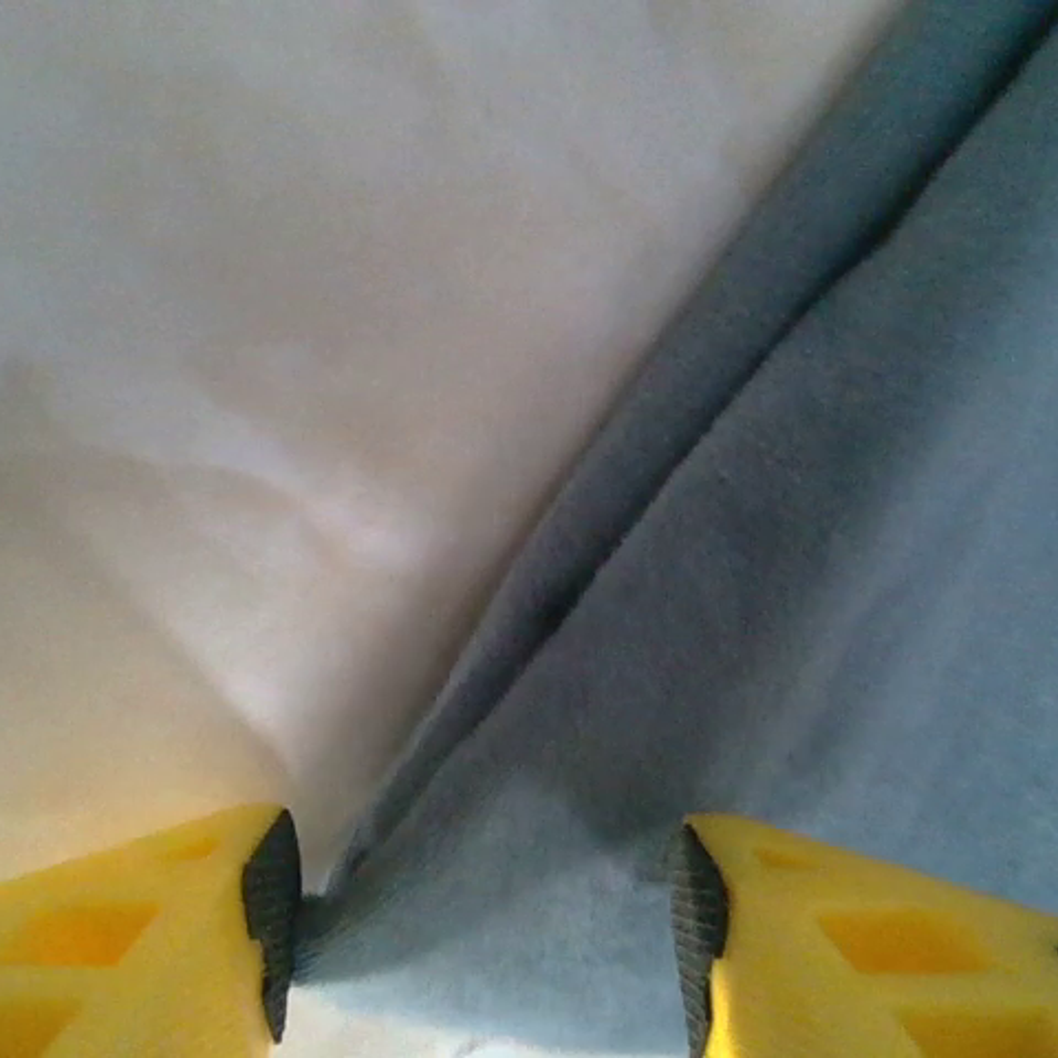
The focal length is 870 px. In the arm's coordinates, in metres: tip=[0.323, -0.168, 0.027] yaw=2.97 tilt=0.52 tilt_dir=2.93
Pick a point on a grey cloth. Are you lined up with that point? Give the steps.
Grey cloth: pixel (858, 589)
Going straight down, the gripper lands at: (464, 823)
Gap right in the image ~ 0.051 m
Gap up in the image ~ 0.019 m
Image right, in the arm's axes = (cos(yaw), sin(yaw)) = (cos(2.97), sin(2.97)) = (-0.985, 0.171)
Image up, in the arm's axes = (-sin(yaw), cos(yaw)) = (-0.171, -0.985)
Move = gap right * image right + gap up * image up = 0.051 * (-0.985, 0.171) + 0.019 * (-0.171, -0.985) = (-0.053, -0.010) m
New position = tip + move = (0.323, -0.168) + (-0.053, -0.010) = (0.270, -0.178) m
Length of the move = sqrt((-0.053)**2 + (-0.010)**2) = 0.054 m
Lined up (within 0.02 m)? 0.054 >= 0.02, so no
